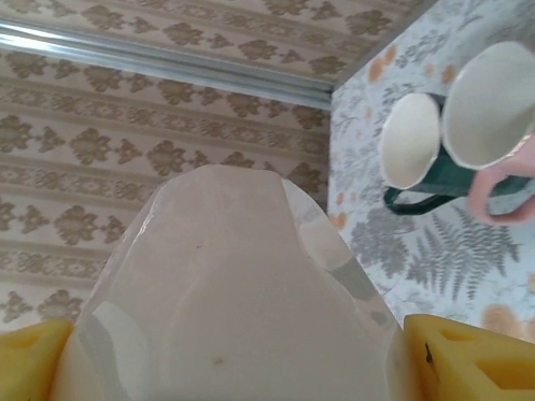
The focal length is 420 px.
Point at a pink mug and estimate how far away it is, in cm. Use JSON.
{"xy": [506, 124], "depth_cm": 29.3}
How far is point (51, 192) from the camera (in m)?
0.716
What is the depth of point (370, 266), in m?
0.583
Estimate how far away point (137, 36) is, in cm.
74.6
